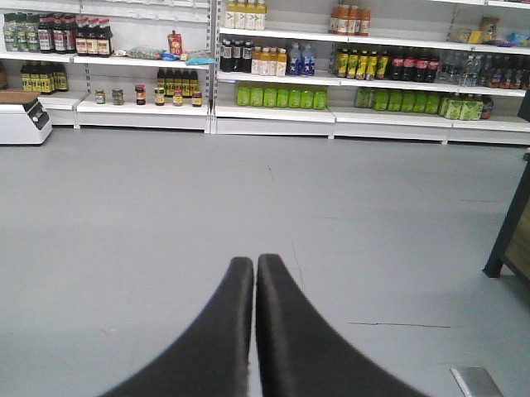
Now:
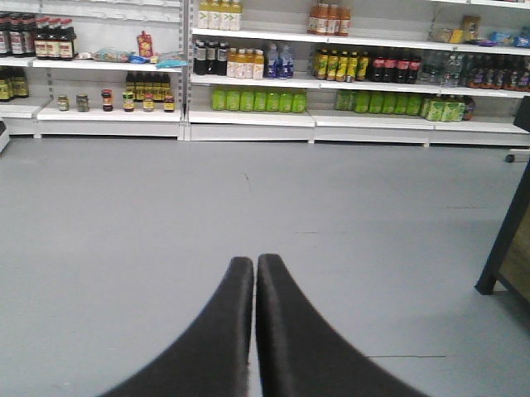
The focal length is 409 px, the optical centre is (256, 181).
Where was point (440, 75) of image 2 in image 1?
[459, 75]
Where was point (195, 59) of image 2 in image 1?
[222, 57]
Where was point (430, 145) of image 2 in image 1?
[448, 142]
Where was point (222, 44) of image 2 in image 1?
[247, 43]
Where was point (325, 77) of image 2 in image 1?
[346, 75]
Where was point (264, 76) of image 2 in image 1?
[287, 73]
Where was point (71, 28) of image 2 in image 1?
[108, 27]
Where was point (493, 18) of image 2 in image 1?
[513, 19]
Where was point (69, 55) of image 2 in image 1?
[107, 52]
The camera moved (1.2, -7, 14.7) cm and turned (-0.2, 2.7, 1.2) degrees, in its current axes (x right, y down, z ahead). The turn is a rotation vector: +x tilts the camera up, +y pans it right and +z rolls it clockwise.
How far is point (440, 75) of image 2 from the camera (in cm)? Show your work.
In image 1: (459, 75)
Lens distortion: small
Corrected for the turn = (459, 75) rotated by (0.2, -2.7, -1.2) degrees = (433, 72)
Shift in x = 433 − 440 = -7 px, too small to triangulate
Estimated depth ≈ 307.5 cm
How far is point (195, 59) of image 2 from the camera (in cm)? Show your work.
In image 1: (222, 57)
Lens distortion: small
Corrected for the turn = (222, 57) rotated by (0.2, -2.7, -1.2) degrees = (200, 56)
Shift in x = 200 − 195 = 5 px, too small to triangulate
Estimated depth ≈ 277.3 cm
